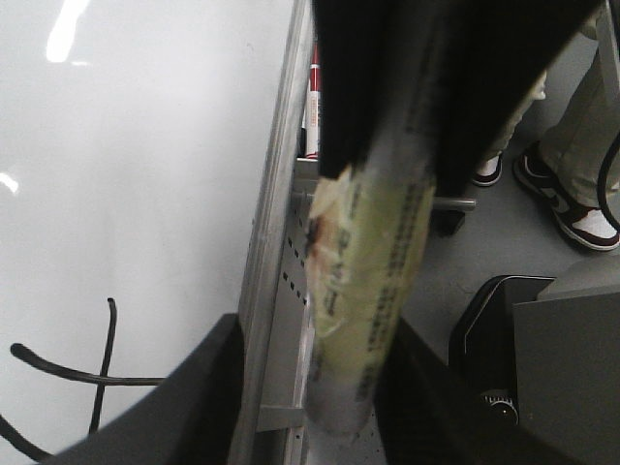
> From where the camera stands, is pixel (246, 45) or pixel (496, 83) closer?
pixel (496, 83)
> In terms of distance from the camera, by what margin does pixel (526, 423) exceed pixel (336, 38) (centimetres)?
about 68.7 centimeters
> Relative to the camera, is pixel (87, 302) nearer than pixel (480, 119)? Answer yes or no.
no
